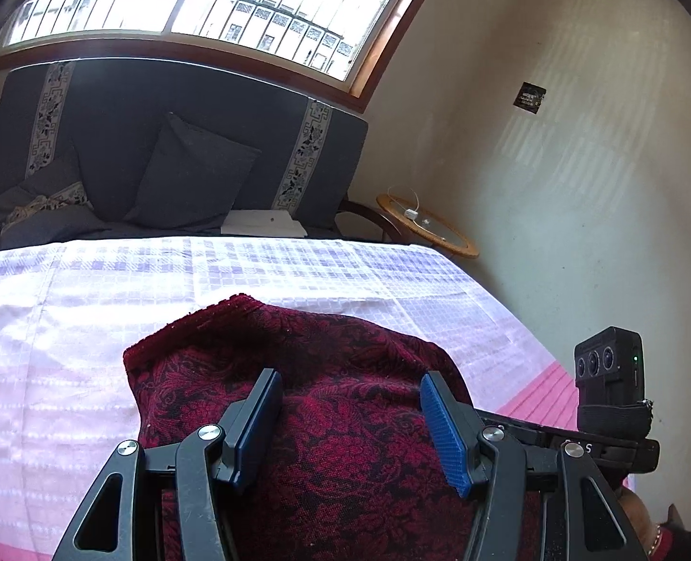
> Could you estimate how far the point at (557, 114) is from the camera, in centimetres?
106.2 centimetres
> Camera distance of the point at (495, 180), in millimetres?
1392 millimetres
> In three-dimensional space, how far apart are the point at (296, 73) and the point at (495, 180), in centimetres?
113.0 centimetres
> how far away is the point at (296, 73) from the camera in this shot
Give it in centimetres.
99.6 centimetres
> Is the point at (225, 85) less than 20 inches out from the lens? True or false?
false
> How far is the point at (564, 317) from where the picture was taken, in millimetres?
1126 millimetres
